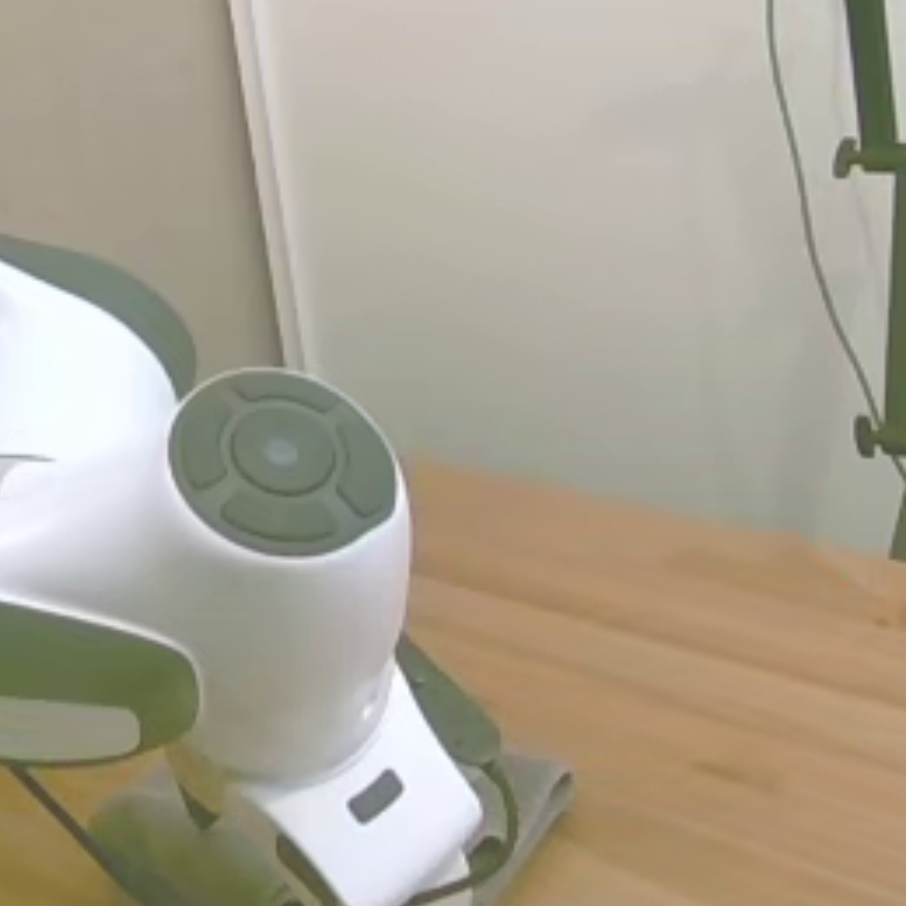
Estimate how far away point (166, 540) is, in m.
0.402
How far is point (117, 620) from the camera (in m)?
0.414
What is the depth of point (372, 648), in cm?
43.8
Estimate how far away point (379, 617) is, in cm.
42.8
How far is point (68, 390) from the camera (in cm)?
46.4
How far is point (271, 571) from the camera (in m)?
0.400
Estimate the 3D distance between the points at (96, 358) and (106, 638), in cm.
10.4
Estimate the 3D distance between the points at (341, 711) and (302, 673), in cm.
4.6
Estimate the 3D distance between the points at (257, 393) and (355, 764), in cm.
15.7
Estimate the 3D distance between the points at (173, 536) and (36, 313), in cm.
11.9
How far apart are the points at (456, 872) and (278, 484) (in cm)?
20.0
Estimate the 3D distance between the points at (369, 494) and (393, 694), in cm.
12.4
